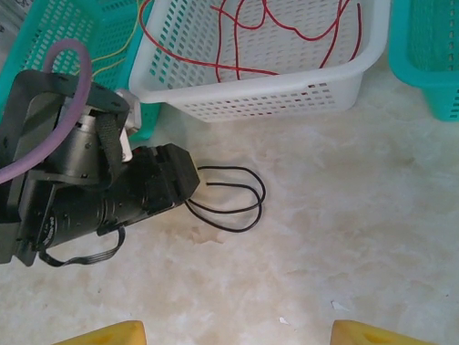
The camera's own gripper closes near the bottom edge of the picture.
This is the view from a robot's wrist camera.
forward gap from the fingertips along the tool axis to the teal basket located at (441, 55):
33 cm
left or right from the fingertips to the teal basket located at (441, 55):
Right
